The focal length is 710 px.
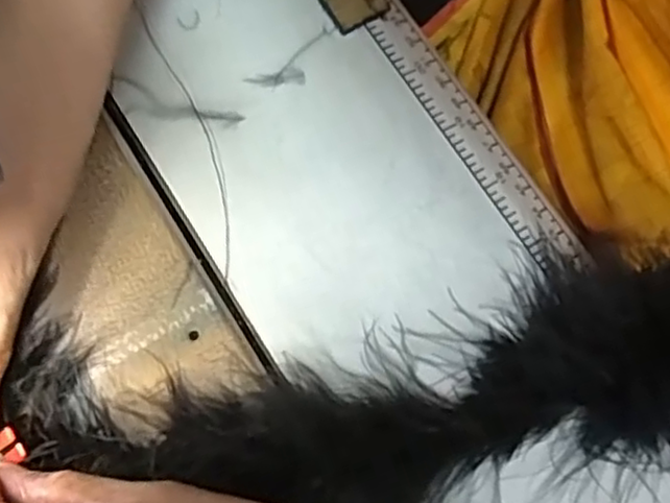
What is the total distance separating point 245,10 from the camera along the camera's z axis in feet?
0.84

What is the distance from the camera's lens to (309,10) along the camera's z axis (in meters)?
0.26

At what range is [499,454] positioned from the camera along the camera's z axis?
22.2 cm

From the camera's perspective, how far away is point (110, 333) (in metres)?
0.24

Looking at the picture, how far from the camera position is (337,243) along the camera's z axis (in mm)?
244

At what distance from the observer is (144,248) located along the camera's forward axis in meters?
0.24

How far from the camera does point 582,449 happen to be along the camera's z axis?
0.23 metres

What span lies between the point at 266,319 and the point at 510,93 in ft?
0.80

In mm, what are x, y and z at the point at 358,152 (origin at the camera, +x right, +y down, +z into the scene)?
(8, -35, 248)

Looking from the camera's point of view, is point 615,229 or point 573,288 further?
point 615,229

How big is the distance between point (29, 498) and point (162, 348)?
59 millimetres

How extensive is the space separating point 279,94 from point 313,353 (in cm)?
9.2

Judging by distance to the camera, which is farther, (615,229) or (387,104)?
(615,229)

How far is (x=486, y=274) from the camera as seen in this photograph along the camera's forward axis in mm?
243

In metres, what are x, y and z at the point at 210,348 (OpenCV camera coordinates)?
(-0.042, 0.032, 0.239)

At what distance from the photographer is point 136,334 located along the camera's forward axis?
238 millimetres

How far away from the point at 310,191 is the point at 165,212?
5.1 cm

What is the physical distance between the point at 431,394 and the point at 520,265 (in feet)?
0.18

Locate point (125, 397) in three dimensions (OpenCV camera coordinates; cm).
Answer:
(-6.9, 4.7, 23.3)

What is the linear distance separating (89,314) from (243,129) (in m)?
0.08
